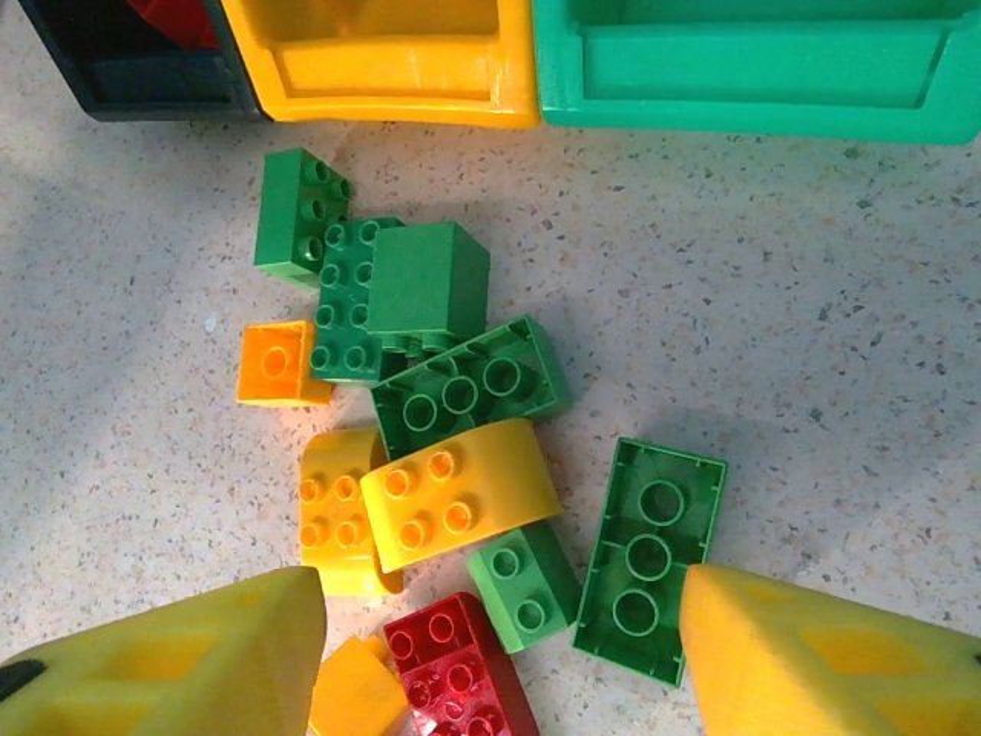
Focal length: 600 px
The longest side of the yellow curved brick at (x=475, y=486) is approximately 0.058 metres.
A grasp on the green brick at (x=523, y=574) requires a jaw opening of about 0.030 metres.
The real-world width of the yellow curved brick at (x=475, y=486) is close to 0.030 metres.
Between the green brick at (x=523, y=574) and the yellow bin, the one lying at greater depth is the yellow bin.
